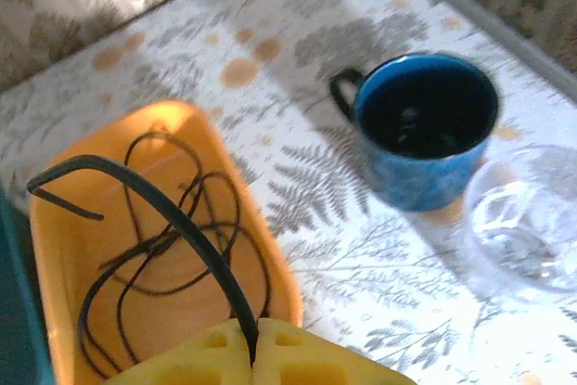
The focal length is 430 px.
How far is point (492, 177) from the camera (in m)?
0.245
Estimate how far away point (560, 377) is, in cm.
25.4
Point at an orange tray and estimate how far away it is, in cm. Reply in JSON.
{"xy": [73, 243], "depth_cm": 36.4}
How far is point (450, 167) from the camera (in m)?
0.258
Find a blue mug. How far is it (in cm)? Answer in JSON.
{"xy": [422, 112], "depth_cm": 32.7}
